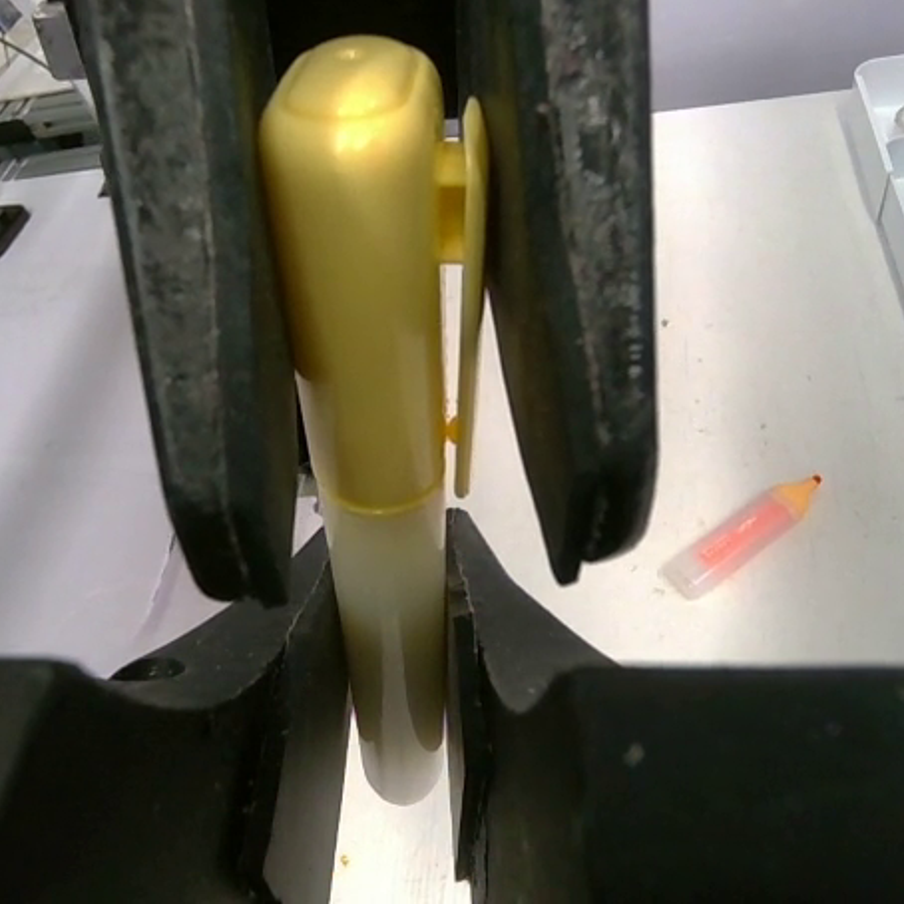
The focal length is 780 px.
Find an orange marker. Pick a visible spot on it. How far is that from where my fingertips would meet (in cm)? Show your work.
Where the fingertips would meet: pixel (405, 524), depth ≈ 14.9 cm
Orange marker: pixel (781, 506), depth ≈ 42.7 cm
Forward = object depth - fingertip depth = 42.7 - 14.9 = 27.8 cm
Right of the fingertips ≈ 19.5 cm
Down from the fingertips ≈ 2.1 cm
Straight-line distance = √(forward² + right² + down²) = √(27.8² + 19.5² + 2.1²) = 34.0 cm
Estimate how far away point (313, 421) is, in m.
0.079
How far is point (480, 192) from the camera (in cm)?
6.7
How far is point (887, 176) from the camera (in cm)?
51.7
